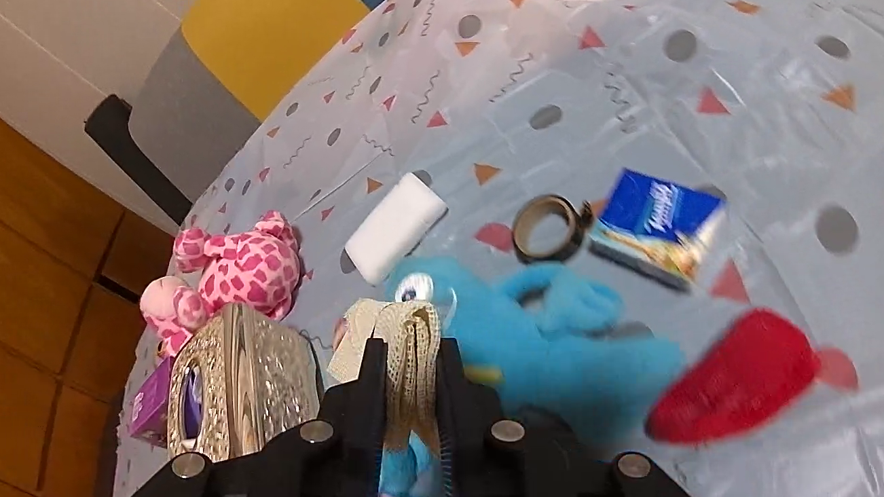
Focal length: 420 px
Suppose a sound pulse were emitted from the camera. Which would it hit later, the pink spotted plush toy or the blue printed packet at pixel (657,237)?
the pink spotted plush toy

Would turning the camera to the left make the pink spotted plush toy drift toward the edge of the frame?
no

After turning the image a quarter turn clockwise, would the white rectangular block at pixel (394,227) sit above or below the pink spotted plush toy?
below

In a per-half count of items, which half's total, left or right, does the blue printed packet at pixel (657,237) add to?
right

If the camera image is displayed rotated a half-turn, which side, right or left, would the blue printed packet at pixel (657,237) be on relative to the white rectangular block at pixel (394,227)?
left

